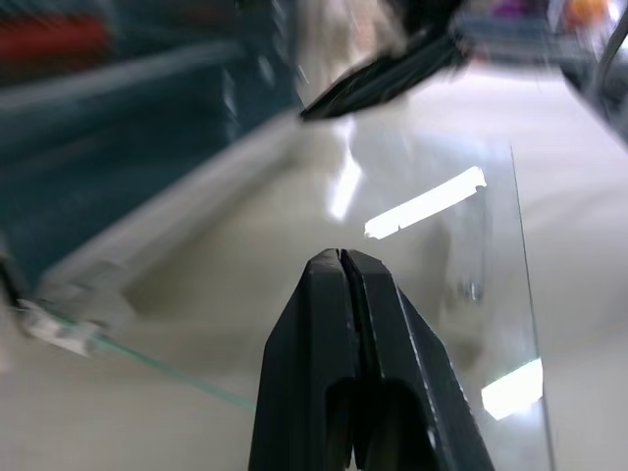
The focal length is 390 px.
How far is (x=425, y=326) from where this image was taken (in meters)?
0.070

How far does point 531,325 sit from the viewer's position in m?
0.195

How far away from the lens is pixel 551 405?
0.517 feet

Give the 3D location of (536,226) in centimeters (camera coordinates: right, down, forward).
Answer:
(16.1, -0.8, 27.9)

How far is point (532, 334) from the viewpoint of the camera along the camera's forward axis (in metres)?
0.190

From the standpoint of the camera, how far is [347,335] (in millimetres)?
64

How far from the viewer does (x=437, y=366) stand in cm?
6.2

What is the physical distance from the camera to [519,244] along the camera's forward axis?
0.257m

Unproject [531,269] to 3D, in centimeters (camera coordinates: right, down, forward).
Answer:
(13.3, 2.0, 23.5)

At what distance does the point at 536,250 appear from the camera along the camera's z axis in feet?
0.831

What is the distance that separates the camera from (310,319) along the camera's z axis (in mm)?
66
